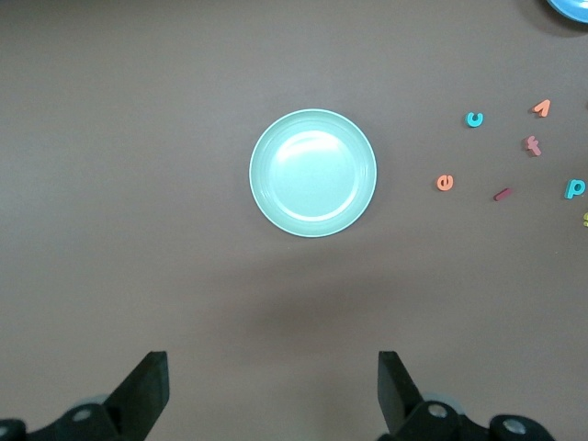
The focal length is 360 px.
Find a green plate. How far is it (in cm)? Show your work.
Location: (312, 173)
Edge pixels: (248, 173), (377, 173)
Apparent size = 377 - 248 = 129 px
True size ~ 19.9 cm
Distance = focal length * true size / apparent size = 360 * 19.9 / 129 = 55.5 cm
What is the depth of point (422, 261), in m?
0.595
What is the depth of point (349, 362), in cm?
62.0
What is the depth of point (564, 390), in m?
0.623
